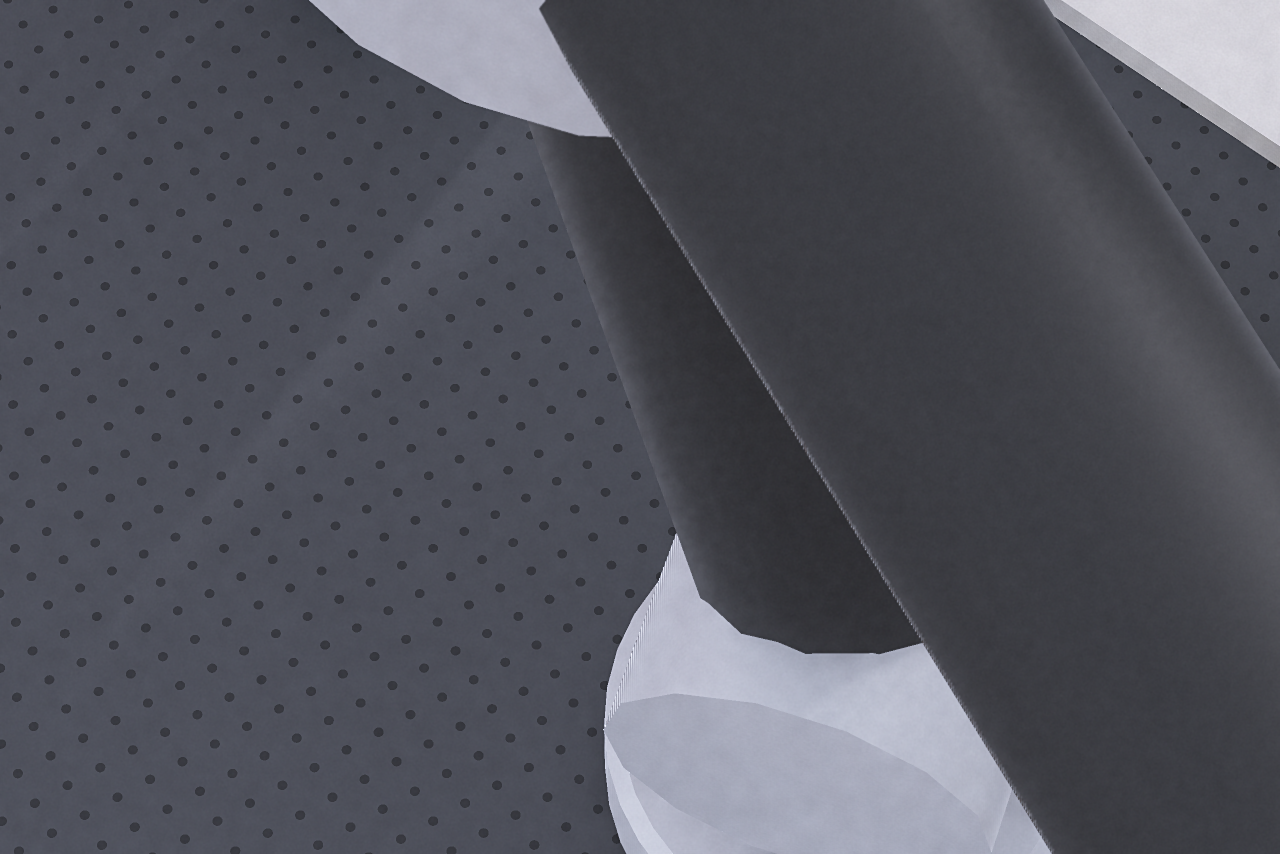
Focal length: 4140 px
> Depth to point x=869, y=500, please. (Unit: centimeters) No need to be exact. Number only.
64
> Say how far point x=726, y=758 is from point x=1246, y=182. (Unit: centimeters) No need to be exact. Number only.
28
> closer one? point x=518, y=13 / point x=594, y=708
point x=518, y=13
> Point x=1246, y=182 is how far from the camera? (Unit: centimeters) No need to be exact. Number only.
112
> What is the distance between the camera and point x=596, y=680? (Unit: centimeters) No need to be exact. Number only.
106
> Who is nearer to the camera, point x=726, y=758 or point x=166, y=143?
point x=726, y=758
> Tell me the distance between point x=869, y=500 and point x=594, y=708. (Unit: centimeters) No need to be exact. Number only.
43
